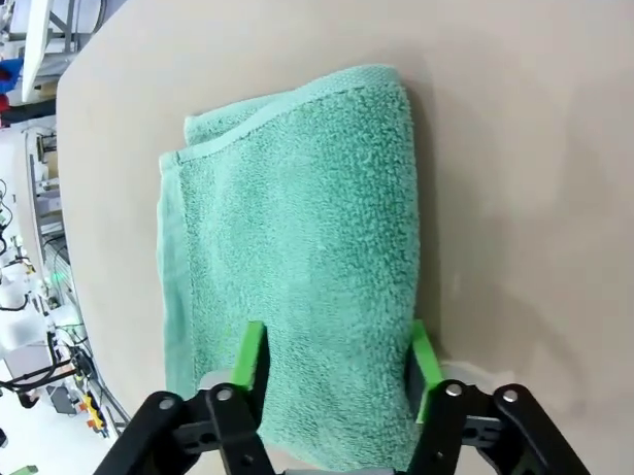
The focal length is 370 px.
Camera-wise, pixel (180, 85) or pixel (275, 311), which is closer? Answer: Pixel (275, 311) is in front.
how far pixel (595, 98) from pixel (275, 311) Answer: Around 15.5 centimetres, point to point.
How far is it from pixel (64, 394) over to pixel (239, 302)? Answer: I get 281.1 centimetres.
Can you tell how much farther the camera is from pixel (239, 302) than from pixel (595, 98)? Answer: Something like 10.0 centimetres.
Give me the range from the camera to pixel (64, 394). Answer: Its depth is about 208.5 centimetres.
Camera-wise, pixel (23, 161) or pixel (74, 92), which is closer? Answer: Pixel (74, 92), it seems.
